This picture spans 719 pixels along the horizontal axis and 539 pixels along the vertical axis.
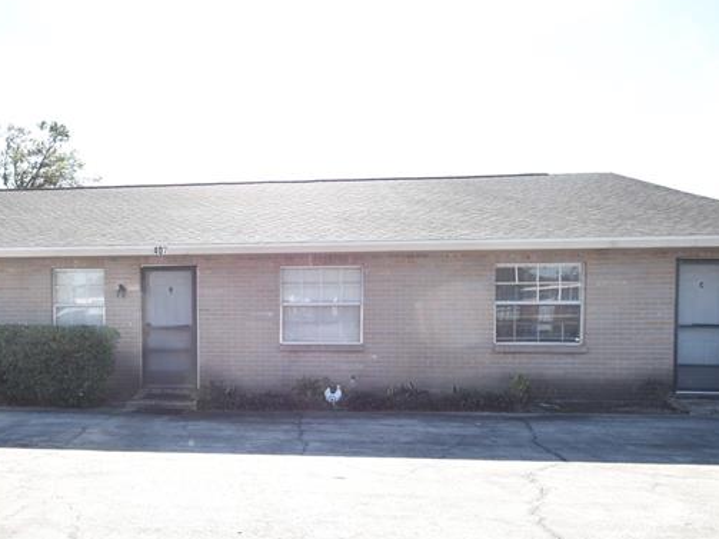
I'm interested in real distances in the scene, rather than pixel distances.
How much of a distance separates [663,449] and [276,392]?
556cm

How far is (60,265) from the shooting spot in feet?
37.2

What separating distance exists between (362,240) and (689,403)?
5550 mm

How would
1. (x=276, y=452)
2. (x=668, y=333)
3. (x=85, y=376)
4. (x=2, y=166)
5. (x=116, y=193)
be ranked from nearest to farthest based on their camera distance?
(x=276, y=452), (x=85, y=376), (x=668, y=333), (x=116, y=193), (x=2, y=166)

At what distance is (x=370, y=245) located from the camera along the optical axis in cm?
1098

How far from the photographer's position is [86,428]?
834 centimetres

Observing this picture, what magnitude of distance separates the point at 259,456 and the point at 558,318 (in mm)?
6616

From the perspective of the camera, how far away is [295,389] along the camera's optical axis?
11.1m

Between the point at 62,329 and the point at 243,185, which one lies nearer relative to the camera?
the point at 62,329

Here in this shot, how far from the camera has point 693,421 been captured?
10.4 meters

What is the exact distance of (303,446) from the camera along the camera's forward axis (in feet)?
25.4

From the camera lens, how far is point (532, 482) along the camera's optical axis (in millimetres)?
6601

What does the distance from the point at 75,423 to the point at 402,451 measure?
4472mm

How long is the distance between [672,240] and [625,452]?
4.33m

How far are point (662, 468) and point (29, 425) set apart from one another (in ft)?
24.6

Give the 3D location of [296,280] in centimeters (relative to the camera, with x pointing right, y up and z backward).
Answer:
(-113, -21, -1164)

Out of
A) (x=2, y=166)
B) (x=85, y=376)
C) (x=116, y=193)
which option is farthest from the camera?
(x=2, y=166)

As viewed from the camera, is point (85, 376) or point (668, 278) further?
point (668, 278)

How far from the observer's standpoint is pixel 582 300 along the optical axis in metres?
12.0

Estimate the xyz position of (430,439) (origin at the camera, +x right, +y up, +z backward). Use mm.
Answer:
(824, -2105, -8469)

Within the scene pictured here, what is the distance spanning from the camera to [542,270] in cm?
1208

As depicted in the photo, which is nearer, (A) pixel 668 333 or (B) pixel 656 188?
(A) pixel 668 333

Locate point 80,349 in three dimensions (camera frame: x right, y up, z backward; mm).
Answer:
(-4420, -1258, -9957)
